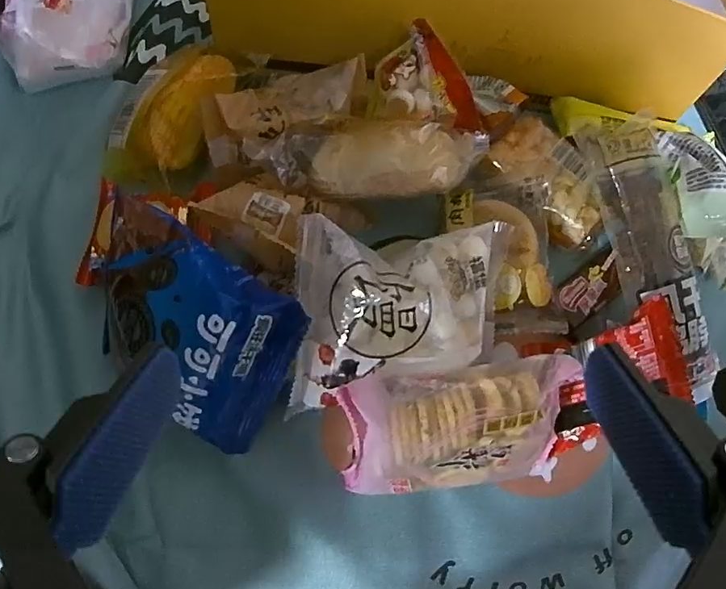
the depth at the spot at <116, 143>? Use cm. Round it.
24 centimetres
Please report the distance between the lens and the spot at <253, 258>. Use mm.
215 millimetres
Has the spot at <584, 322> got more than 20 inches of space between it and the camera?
no
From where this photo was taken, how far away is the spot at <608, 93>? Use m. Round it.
0.27 metres
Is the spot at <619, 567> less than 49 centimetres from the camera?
yes
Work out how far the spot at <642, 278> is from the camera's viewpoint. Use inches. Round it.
9 inches
